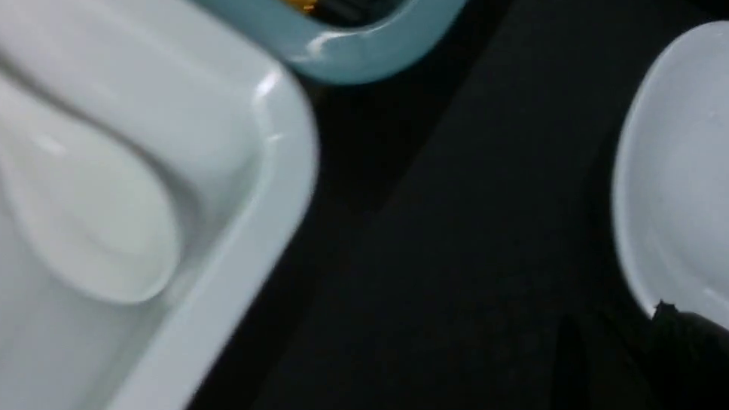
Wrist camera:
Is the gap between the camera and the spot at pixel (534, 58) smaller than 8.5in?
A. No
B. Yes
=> A
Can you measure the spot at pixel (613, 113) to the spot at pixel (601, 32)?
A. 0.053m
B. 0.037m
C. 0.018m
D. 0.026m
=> B
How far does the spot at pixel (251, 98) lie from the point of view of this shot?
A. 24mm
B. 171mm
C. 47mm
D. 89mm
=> B
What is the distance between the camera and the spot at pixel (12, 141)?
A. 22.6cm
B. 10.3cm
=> A
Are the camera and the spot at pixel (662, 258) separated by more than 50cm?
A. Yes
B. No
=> B
